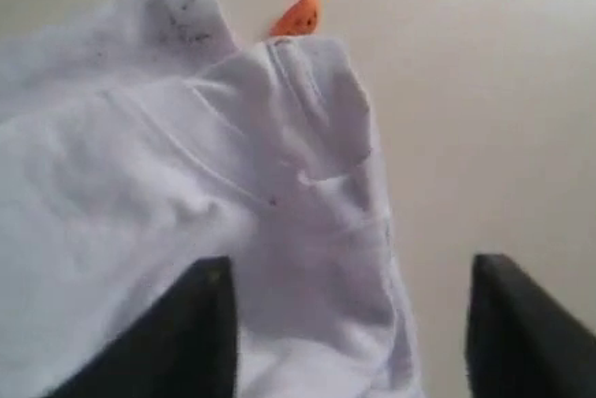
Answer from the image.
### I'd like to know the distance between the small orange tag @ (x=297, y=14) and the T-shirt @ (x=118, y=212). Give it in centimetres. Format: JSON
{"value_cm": 11.3}

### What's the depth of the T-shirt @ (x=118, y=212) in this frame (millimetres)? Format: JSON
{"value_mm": 236}

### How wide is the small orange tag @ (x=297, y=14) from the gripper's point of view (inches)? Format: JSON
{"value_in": 0.6}

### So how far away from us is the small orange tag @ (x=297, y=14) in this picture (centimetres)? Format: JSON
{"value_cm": 29.2}

